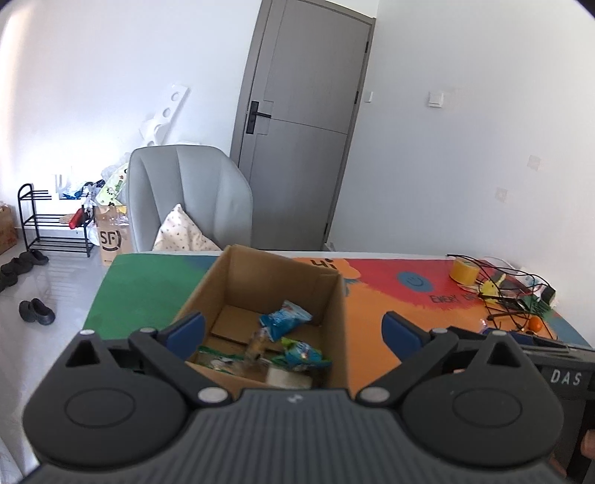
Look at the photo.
Query: The worktop located at (376, 298) is it farther from camera than the spot at pixel (230, 344)? Answer yes or no.
Result: Yes.
Query: Estimate how far the spot at pixel (196, 200) lies from the cardboard box located at (238, 294) in the physical scene. Don't use digits.
Result: Sixty-one centimetres.
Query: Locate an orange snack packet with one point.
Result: No orange snack packet visible.
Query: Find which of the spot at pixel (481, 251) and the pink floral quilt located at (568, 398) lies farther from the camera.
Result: Not in view.
